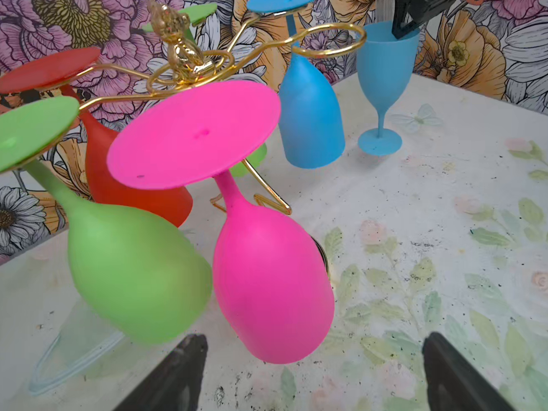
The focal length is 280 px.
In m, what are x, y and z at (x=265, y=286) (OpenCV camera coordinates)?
(-0.004, 0.044, 0.171)

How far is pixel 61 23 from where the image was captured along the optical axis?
0.509m

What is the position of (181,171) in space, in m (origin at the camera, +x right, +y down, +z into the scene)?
(-0.033, -0.012, 0.110)

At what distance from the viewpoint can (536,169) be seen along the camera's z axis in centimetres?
41.9

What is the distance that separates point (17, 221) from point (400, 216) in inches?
28.67

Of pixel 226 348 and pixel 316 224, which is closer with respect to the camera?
pixel 226 348

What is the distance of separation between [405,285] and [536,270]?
168 millimetres

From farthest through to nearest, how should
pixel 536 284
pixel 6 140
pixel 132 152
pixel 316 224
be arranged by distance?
pixel 316 224
pixel 536 284
pixel 6 140
pixel 132 152

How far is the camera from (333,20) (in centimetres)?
73.0

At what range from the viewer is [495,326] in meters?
0.303

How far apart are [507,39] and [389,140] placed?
41.5 centimetres

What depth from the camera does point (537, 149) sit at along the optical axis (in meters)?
0.444

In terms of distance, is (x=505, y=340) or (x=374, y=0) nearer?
(x=505, y=340)

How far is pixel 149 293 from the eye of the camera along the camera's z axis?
8.70 inches

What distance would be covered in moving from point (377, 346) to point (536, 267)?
0.233 meters

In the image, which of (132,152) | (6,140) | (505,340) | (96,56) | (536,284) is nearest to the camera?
(132,152)

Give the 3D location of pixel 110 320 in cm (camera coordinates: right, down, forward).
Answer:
(-11.7, 7.8, 23.2)

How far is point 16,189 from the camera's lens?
0.604m

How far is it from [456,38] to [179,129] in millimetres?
810

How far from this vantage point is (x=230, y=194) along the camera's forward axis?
15.4cm

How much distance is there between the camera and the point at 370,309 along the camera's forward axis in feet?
1.176

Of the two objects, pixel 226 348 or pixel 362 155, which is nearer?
pixel 226 348

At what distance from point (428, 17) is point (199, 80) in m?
0.272
